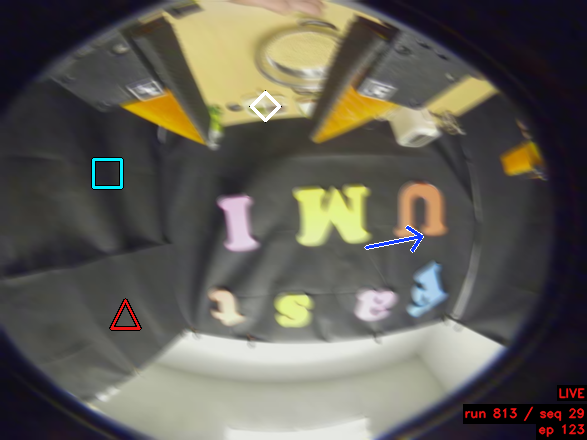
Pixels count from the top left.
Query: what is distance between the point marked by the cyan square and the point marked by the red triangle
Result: 734 mm
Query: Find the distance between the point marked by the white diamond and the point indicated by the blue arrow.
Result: 1017 mm
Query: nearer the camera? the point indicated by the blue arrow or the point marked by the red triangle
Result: the point marked by the red triangle
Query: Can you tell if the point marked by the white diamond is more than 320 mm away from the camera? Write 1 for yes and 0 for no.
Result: 1
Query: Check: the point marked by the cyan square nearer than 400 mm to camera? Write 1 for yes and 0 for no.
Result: 0
